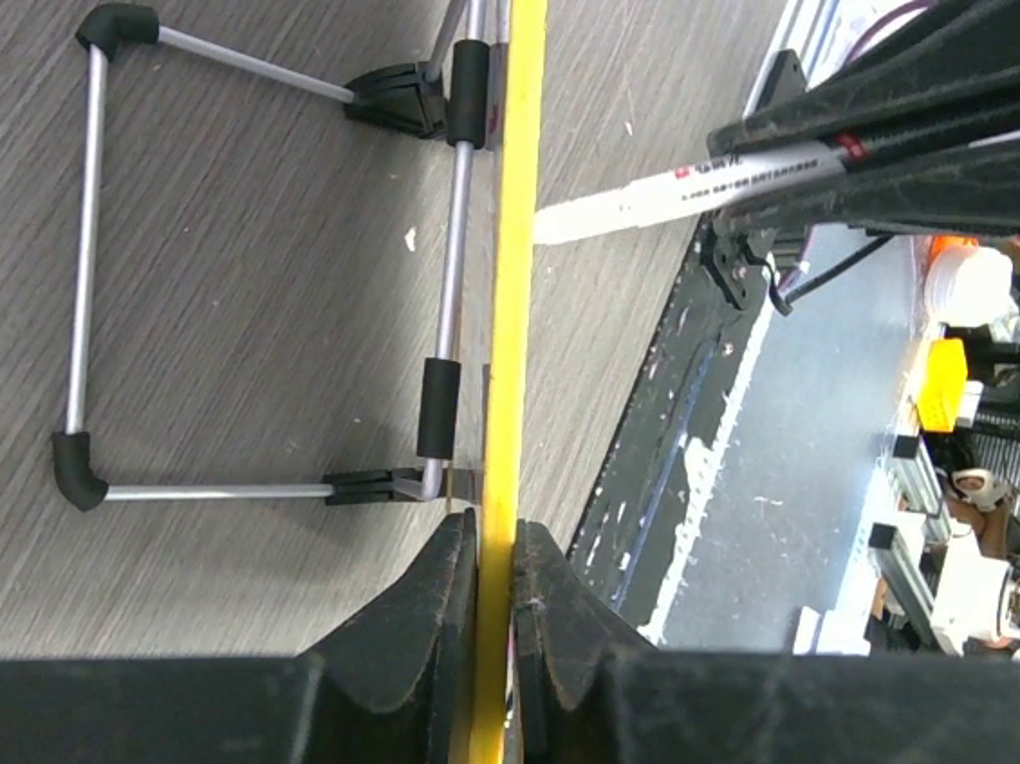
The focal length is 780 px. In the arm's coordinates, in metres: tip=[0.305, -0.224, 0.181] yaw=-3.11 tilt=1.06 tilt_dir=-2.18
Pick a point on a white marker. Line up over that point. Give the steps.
White marker: at (690, 190)
Spot straight below the gripper: (133, 459)
Error right in the picture ≈ 0.050 m
Error up in the picture ≈ 0.069 m
Picture right, in the arm's axes = (cos(yaw), sin(yaw)) = (cos(-3.11), sin(-3.11)) = (-1.000, -0.032)
Picture up, in the arm's axes = (-sin(yaw), cos(yaw)) = (0.032, -1.000)
Move = error right × picture right + error up × picture up = 0.050 × (-1.000, -0.032) + 0.069 × (0.032, -1.000) = (-0.048, -0.071) m
Target = tip + move = (0.305, -0.224) + (-0.048, -0.071) = (0.257, -0.295) m
Distance to move = √((-0.048)² + (-0.071)²) = 0.086 m
Already lined up (within 0.02 m)? 0.086 ≥ 0.02, so no
